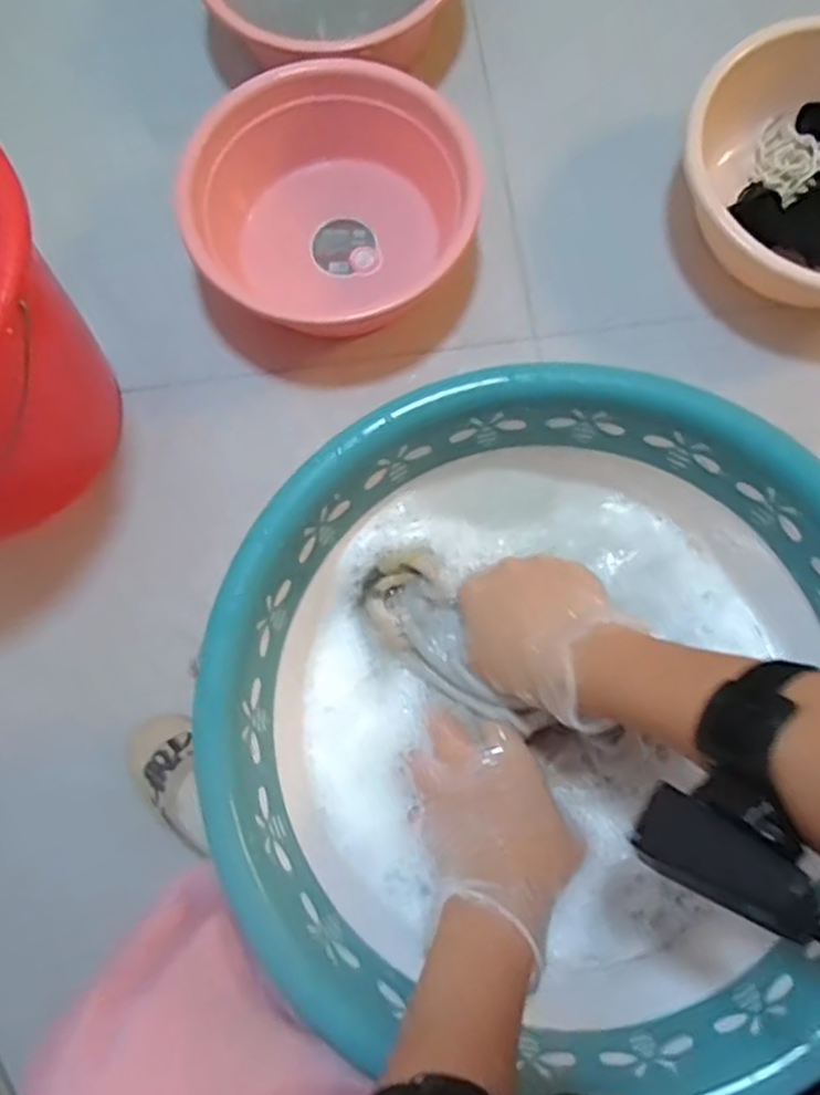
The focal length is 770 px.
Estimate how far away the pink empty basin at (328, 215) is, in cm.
80.1
